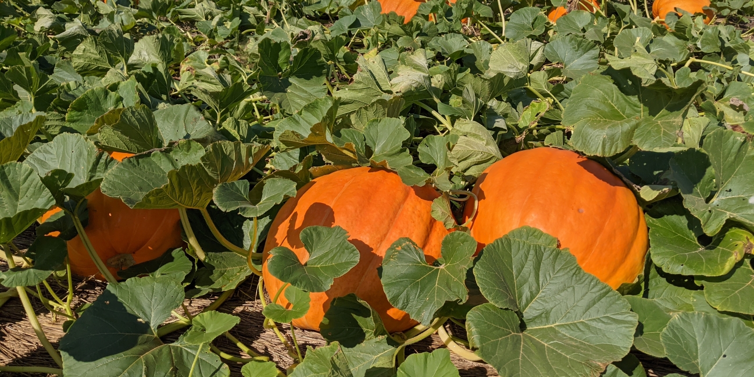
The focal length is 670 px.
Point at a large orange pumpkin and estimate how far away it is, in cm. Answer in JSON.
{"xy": [565, 209], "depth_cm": 166.9}
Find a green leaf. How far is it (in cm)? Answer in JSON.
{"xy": [426, 277], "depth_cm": 149.2}
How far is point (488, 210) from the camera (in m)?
1.748
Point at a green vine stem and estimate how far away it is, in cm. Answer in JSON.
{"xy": [91, 247], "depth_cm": 170.1}
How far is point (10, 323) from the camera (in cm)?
174.4
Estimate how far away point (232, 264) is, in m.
1.819
